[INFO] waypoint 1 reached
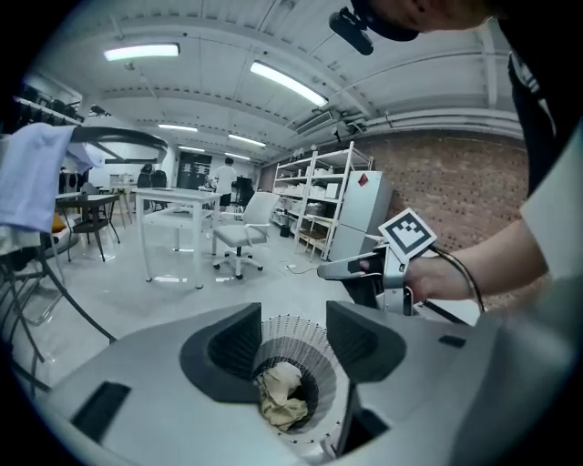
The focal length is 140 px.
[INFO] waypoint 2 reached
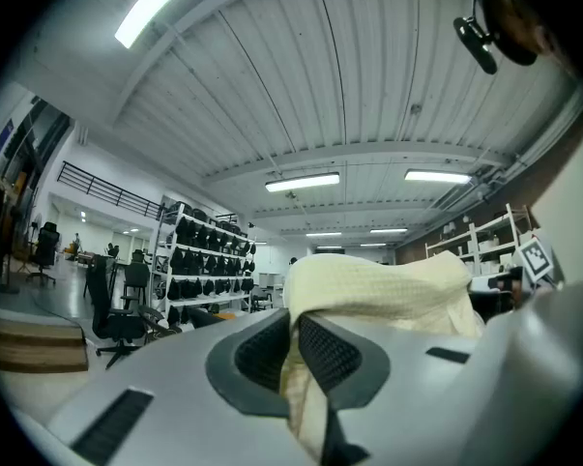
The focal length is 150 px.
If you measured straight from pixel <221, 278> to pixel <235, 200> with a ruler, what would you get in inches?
The estimated distance from pixel <235, 200> to pixel <221, 278> is 79.5 in.
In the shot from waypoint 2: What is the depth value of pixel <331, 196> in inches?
Pixel <331, 196> sits 129.9 in from the camera.
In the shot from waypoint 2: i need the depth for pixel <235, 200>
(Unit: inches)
In camera coordinates, pixel <235, 200> has a depth of 138.4 in.
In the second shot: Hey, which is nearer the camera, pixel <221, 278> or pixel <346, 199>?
Checking pixel <221, 278> against pixel <346, 199>, the one with less depth is pixel <221, 278>.
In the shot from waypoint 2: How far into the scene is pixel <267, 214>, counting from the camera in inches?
Pixel <267, 214> has a depth from the camera of 167.2 in.
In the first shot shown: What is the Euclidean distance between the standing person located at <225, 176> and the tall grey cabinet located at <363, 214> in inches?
Going straight from the standing person located at <225, 176> to the tall grey cabinet located at <363, 214> covers 124.3 in.
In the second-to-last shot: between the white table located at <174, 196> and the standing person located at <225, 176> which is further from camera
Of the white table located at <174, 196> and the standing person located at <225, 176>, the one sitting further away is the standing person.
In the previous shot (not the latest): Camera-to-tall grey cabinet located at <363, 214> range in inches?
From where the picture was taken, the tall grey cabinet located at <363, 214> is about 69.8 in away.
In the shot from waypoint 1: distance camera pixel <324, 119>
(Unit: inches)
Pixel <324, 119> has a depth from the camera of 88.5 in.
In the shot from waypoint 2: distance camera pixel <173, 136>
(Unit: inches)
The distance between the camera and pixel <173, 136> comes out to 61.7 in.
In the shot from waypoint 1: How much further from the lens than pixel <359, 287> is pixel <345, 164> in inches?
Pixel <345, 164> is more remote from the camera than pixel <359, 287> by 91.8 in.
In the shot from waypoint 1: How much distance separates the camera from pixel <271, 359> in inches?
Measured from the camera, pixel <271, 359> is 21.1 in away.
